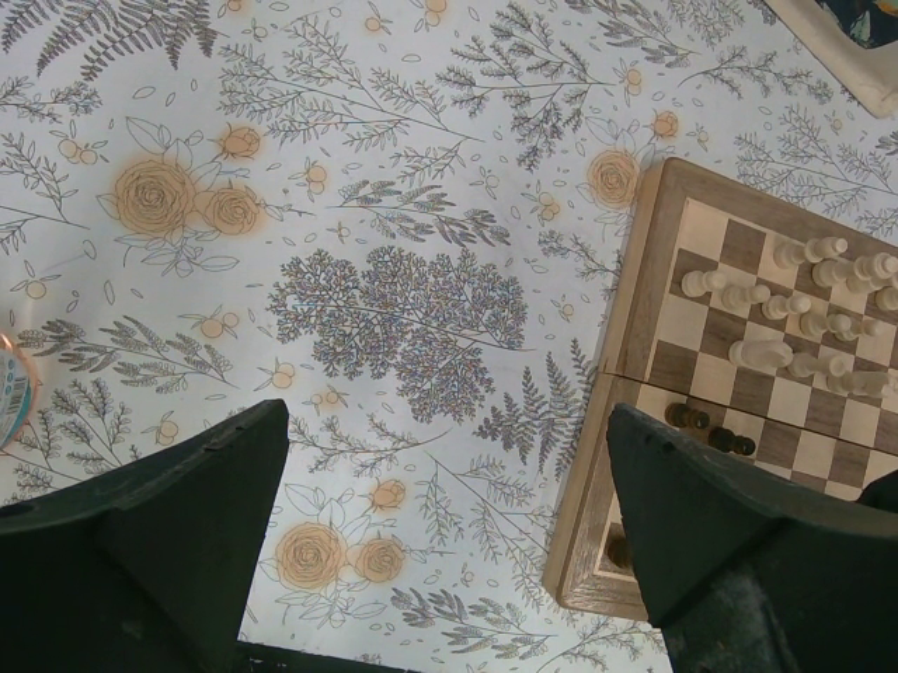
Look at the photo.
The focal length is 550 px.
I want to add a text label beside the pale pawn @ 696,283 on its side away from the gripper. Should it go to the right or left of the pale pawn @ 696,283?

right

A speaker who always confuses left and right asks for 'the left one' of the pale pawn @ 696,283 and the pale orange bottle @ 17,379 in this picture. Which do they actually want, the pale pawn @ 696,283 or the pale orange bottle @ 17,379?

the pale pawn

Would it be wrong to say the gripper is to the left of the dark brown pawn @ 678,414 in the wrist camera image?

no

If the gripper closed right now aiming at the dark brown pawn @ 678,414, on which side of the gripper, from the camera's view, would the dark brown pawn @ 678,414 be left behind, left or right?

right

